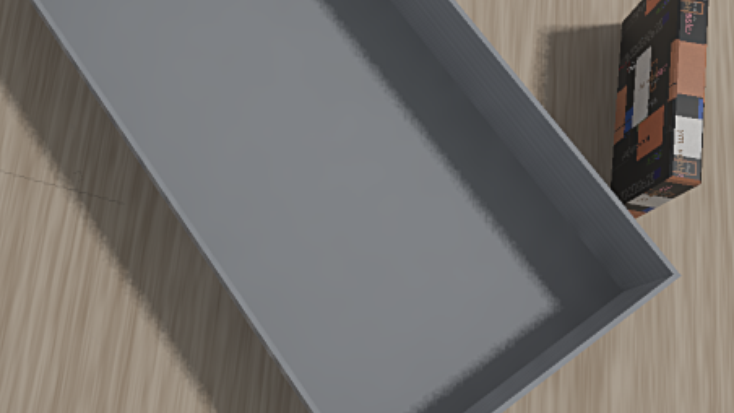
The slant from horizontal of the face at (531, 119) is 90 degrees.
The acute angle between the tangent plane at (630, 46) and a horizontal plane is 90 degrees.
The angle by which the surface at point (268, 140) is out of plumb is 90 degrees.
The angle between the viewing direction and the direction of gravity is 15 degrees.
